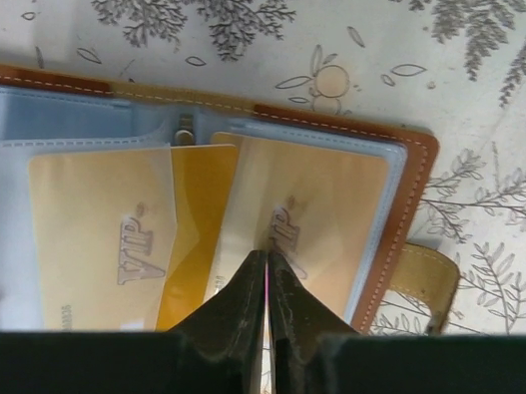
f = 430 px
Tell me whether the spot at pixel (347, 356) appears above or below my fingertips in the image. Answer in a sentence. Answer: In the image, the spot at pixel (347, 356) is below the fingertips.
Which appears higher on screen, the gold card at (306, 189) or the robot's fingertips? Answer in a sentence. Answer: In the image, the gold card at (306, 189) appears higher than the robot's fingertips.
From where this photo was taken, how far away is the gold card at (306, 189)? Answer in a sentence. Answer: The distance between the lens and the gold card at (306, 189) is 13.8 cm.
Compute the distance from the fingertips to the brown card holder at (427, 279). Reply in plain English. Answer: Straight-line range from the fingertips to the brown card holder: 5.9 cm.
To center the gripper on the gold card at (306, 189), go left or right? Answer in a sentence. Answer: To reach the gold card at (306, 189), the hand has to go right.
